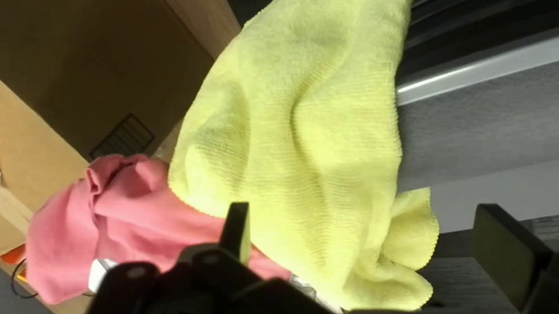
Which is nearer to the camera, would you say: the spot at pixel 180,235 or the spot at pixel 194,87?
The spot at pixel 180,235
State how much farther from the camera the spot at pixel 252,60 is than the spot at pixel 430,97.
54 mm
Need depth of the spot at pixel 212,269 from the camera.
110 mm
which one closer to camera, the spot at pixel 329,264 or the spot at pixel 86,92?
The spot at pixel 329,264
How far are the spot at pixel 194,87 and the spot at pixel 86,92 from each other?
161 mm
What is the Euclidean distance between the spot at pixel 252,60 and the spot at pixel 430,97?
96 mm
